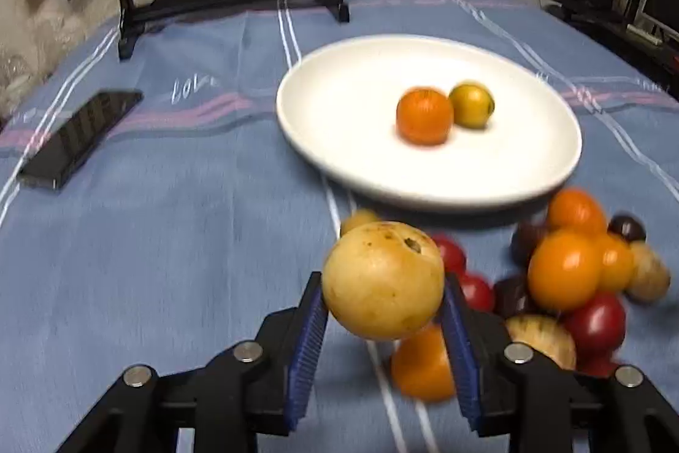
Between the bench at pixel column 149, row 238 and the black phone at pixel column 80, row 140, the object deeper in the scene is the black phone.
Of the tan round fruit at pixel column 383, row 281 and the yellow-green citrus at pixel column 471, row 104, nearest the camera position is the tan round fruit.
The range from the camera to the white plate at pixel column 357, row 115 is 32 cm.
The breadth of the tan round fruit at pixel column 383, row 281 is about 4 cm.
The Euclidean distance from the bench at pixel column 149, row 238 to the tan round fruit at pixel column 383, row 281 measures 19 cm.
